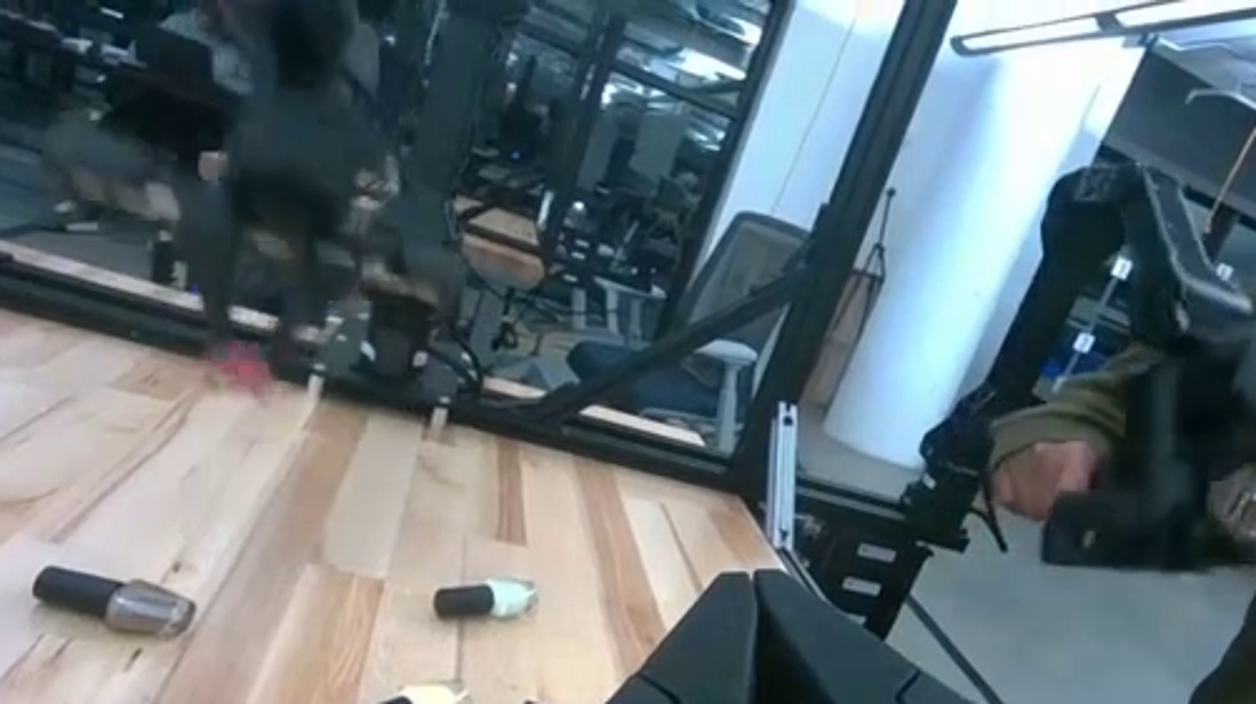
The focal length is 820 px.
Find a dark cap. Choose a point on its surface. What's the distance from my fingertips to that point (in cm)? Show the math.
Where the fingertips would meet: pixel (760, 601), depth ≈ 11.0 cm
Dark cap: pixel (68, 590), depth ≈ 36.1 cm
Forward = object depth - fingertip depth = 36.1 - 11.0 = 25.1 cm
Right of the fingertips ≈ -28.7 cm
Down from the fingertips ≈ 4.0 cm
Total distance = √(forward² + right² + down²) = √(25.1² + (-28.7)² + 4.0²) = 38.3 cm
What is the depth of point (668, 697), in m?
0.070
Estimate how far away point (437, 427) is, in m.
0.721
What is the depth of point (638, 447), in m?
0.810
